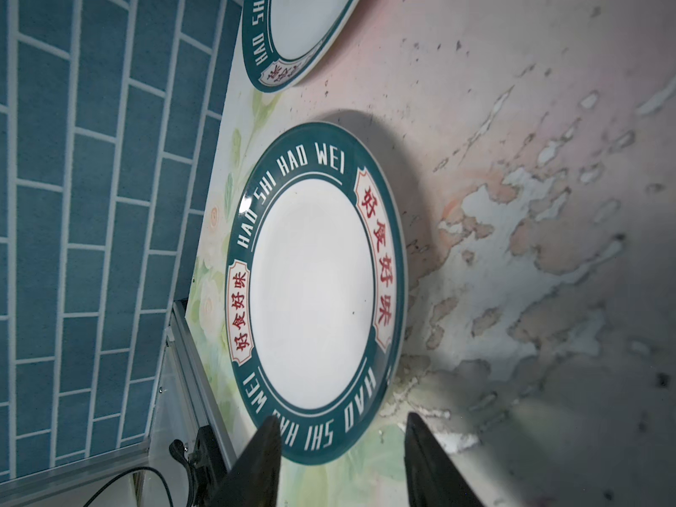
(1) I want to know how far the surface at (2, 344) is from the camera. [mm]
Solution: 335 millimetres
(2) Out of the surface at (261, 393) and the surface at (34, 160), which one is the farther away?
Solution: the surface at (34, 160)
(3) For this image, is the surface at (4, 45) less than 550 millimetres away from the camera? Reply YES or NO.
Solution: YES
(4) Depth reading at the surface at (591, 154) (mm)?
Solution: 85 millimetres
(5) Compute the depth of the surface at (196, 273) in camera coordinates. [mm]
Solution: 366 millimetres
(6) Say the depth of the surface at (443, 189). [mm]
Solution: 120 millimetres
